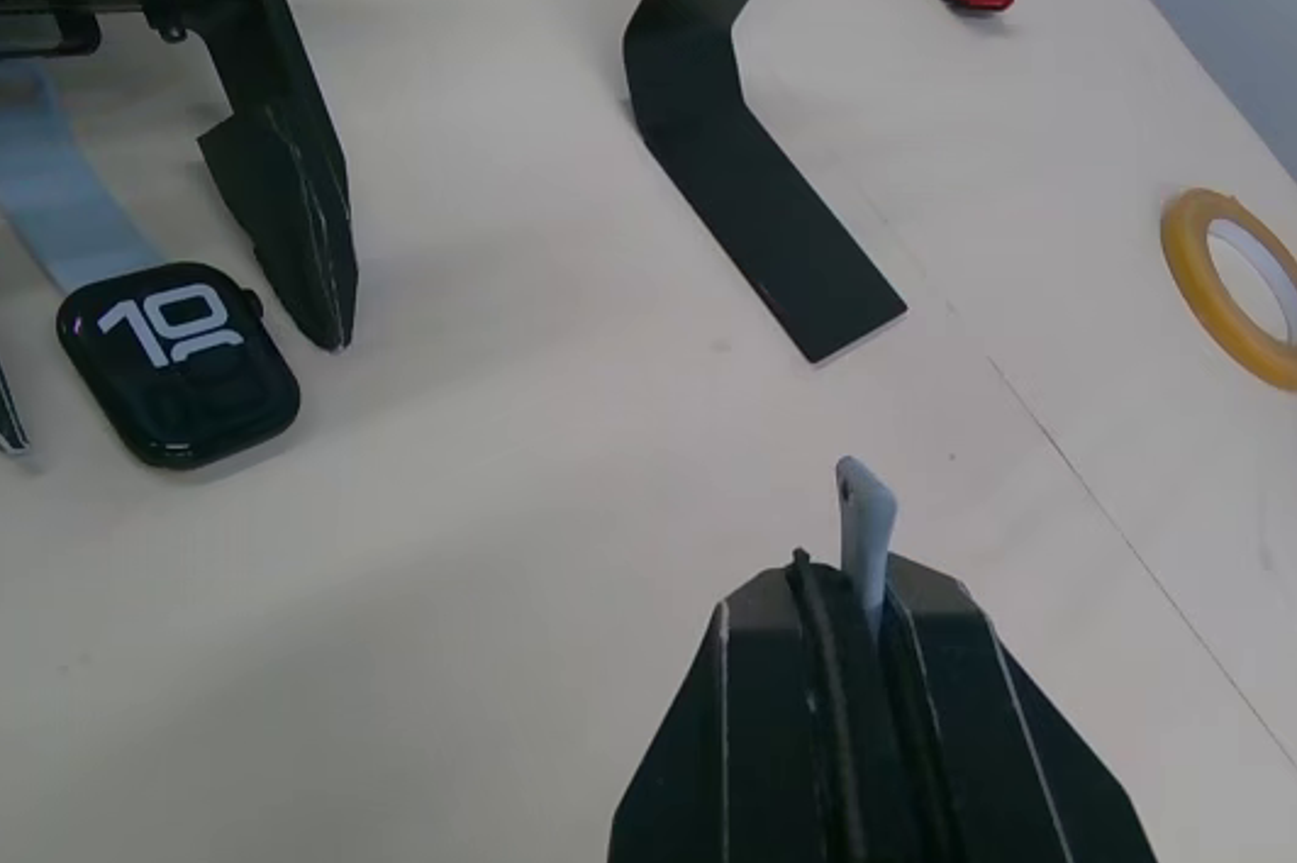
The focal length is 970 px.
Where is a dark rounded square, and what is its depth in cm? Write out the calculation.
Position in the image: (176, 357)
Opposite edges: (98, 400), (260, 322)
Size in pixels = √((260 − 98)² + (400 − 322)²) = 180 px
Actual size ≈ 3.4 cm
Distance from the camera = focal length × actual size / size in pixels = 970 × 3.4 / 180 = 18.3 cm
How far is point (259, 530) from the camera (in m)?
0.188
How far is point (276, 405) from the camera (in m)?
0.193
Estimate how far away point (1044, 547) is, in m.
0.314
